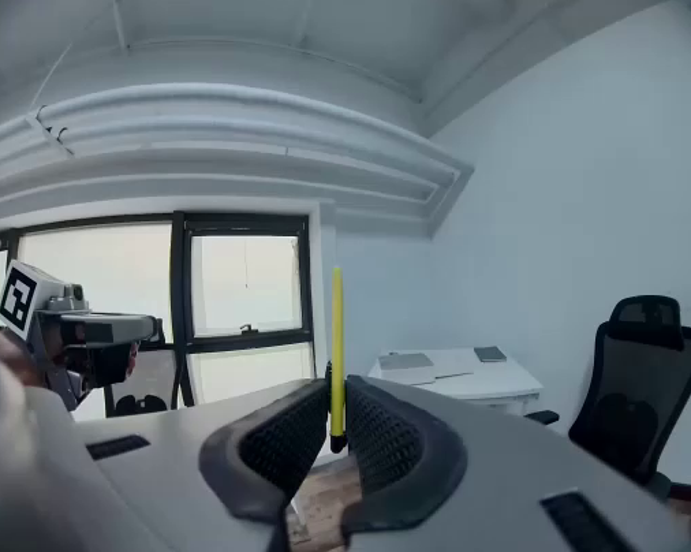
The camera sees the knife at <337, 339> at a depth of 0.11 m.
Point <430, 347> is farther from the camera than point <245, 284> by 0.30 m.
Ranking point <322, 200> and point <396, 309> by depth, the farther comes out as point <396, 309>.
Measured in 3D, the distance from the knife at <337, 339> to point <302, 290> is 1.39 m.
